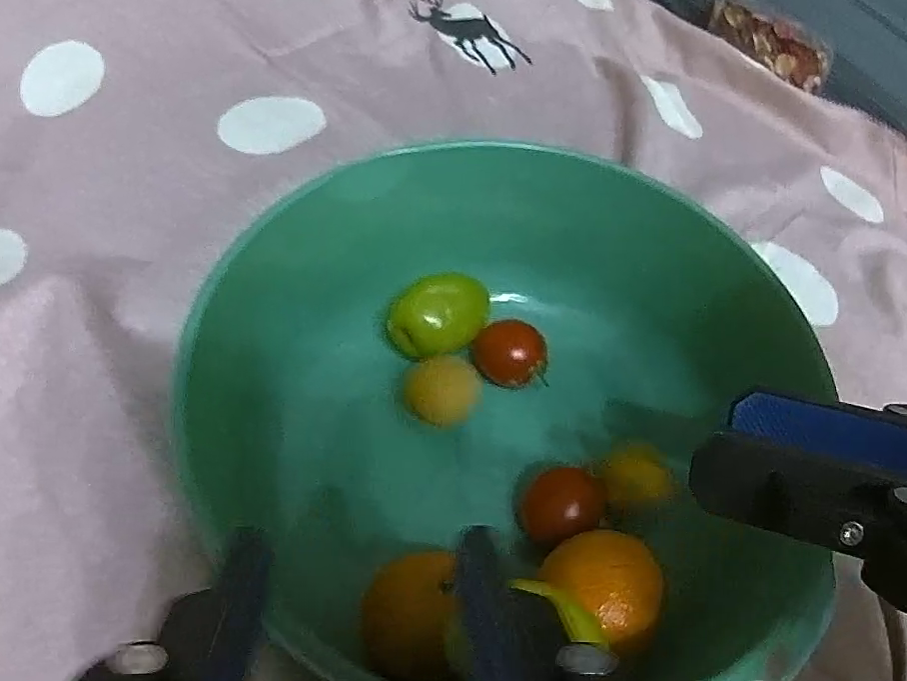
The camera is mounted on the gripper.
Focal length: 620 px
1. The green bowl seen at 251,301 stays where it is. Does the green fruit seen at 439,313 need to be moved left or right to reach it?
left
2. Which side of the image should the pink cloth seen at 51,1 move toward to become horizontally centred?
right
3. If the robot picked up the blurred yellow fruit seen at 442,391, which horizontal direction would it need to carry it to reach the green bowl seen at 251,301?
left
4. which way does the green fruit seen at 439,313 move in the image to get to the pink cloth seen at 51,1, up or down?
up
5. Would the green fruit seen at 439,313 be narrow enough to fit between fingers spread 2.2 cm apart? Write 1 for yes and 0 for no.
0
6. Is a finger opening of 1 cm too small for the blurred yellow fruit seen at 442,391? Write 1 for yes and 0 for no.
1
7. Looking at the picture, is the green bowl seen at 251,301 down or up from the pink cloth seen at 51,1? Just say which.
down
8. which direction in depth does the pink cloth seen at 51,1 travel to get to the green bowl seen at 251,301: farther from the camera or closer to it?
closer
